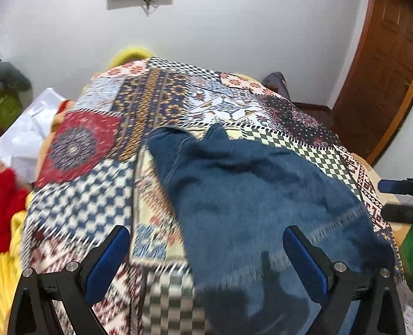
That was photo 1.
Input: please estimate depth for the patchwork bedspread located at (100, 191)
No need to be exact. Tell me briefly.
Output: 0.25 m, roughly.
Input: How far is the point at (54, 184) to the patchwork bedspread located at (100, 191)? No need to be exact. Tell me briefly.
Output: 0.10 m or so.
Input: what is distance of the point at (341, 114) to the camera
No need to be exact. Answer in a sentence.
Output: Its depth is about 1.70 m.
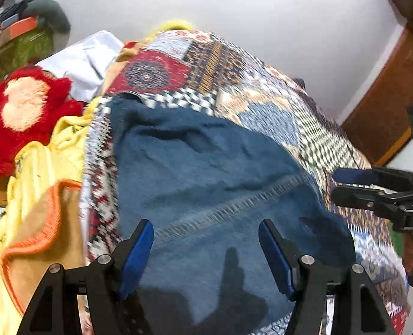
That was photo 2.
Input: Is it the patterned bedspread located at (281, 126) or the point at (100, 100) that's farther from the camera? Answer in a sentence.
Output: The patterned bedspread located at (281, 126) sits farther back.
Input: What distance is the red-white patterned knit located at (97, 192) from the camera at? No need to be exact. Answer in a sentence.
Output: The depth is 0.19 m.
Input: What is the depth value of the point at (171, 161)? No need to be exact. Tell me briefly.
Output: Roughly 0.20 m.
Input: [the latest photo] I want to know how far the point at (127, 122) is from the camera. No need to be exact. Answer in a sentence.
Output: It's 0.21 m away.
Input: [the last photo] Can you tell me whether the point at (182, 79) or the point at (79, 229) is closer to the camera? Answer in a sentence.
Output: The point at (79, 229) sits closer.
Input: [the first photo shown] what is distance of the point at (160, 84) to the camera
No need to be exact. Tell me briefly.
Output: Depth: 0.45 m.
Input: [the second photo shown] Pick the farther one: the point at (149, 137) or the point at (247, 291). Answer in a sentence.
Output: It would be the point at (149, 137).
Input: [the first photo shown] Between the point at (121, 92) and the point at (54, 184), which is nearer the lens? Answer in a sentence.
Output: The point at (54, 184) is closer.
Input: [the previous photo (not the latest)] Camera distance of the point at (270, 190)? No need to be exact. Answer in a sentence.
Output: I'd estimate 0.18 m.
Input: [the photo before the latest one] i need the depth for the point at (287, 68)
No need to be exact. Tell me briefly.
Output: Approximately 1.41 m.
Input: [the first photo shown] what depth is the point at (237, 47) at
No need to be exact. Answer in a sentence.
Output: It's about 1.19 m away.
